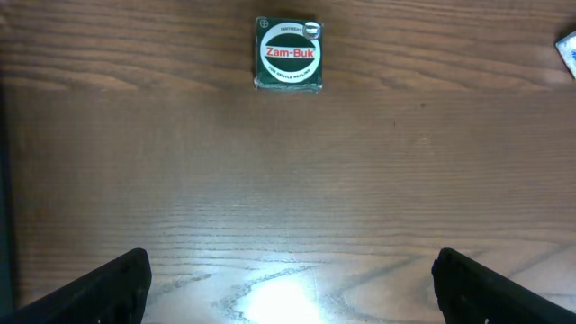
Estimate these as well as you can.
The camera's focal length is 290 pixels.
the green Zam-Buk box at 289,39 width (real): 0.061 m
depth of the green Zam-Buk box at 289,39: 0.269 m
